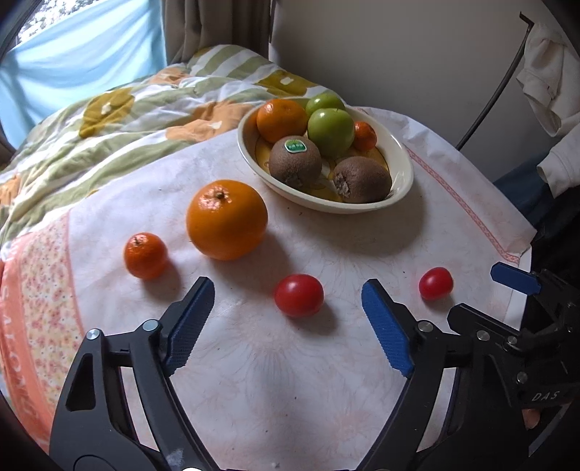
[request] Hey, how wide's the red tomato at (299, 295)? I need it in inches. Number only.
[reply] 1.3
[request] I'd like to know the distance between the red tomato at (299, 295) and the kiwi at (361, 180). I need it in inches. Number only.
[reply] 4.2
